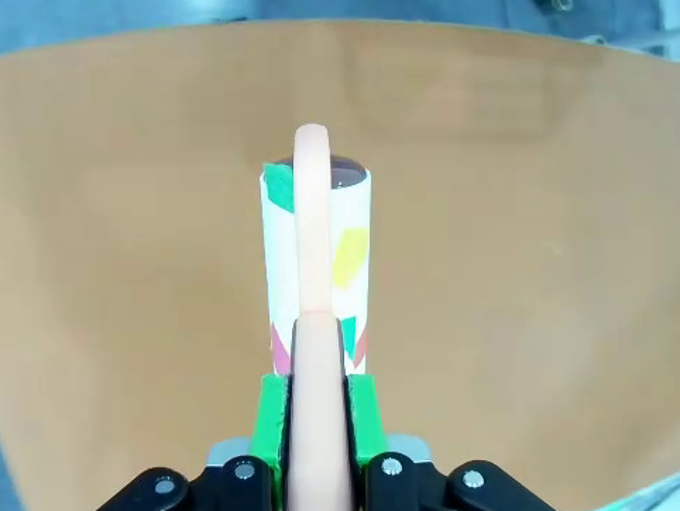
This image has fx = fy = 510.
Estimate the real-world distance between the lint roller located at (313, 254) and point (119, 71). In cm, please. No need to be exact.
32 centimetres
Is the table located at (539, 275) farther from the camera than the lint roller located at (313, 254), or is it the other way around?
the table
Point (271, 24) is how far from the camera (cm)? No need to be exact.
40 centimetres
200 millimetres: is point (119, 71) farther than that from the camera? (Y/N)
Y
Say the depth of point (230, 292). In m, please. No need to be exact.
0.43 metres
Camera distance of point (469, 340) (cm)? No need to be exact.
49 centimetres
